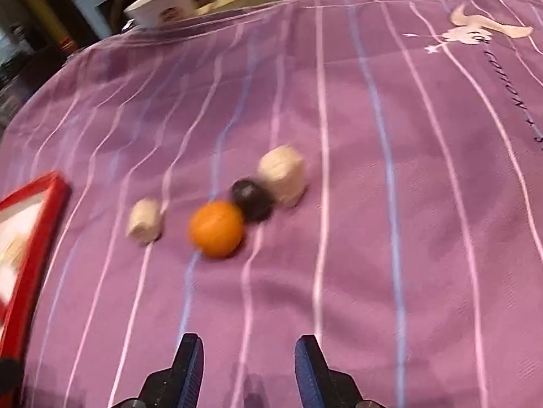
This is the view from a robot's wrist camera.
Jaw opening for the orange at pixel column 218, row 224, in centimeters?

around 3.4 cm

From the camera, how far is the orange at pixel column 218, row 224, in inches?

around 7.9 in

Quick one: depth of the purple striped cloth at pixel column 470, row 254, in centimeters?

around 15.6 cm

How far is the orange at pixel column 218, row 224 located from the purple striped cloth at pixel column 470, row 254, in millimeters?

around 147 mm

